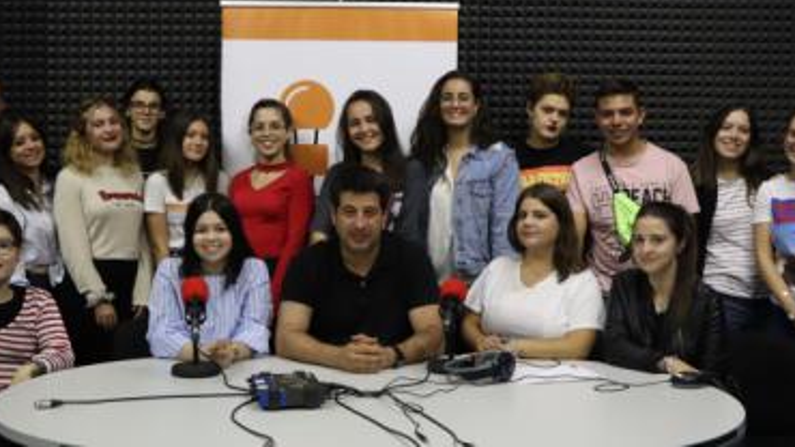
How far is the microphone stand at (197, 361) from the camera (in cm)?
293.8
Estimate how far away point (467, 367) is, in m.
2.90
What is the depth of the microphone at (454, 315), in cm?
291.6
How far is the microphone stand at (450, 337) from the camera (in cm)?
296.0
